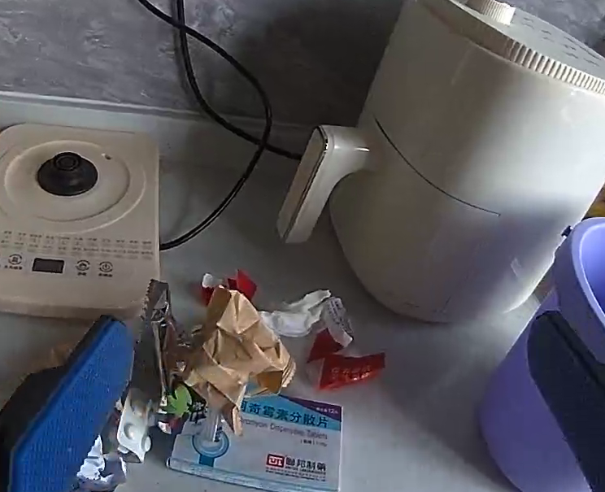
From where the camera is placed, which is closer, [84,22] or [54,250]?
[54,250]

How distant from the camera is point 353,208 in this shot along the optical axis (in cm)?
44.3

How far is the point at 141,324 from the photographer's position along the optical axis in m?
0.348

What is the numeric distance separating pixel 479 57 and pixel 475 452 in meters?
0.290

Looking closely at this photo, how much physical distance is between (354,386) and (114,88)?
14.20 inches

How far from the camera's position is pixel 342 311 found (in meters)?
0.372

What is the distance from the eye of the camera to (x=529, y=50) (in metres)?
0.280

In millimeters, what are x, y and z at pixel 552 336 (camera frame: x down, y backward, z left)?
(21, -100, -54)

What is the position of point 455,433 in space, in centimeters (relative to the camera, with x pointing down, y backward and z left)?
(14.8, -35.8, -11.6)

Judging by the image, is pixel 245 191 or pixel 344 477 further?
pixel 245 191

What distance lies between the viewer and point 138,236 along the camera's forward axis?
0.386m

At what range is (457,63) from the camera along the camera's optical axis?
1.027ft

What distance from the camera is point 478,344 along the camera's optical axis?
1.427 feet

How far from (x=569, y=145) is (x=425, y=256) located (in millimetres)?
141

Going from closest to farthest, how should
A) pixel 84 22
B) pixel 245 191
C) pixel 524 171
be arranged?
pixel 524 171, pixel 84 22, pixel 245 191

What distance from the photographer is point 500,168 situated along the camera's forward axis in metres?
0.326

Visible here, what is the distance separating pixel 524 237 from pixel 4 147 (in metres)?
0.471

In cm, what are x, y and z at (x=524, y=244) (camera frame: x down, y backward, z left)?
(0.2, -37.8, -17.9)

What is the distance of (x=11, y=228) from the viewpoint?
0.348m

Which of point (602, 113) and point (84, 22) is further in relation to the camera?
point (84, 22)

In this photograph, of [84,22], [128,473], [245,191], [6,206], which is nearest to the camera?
[128,473]

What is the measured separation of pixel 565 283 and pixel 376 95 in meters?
0.229

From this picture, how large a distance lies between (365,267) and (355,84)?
0.690 feet
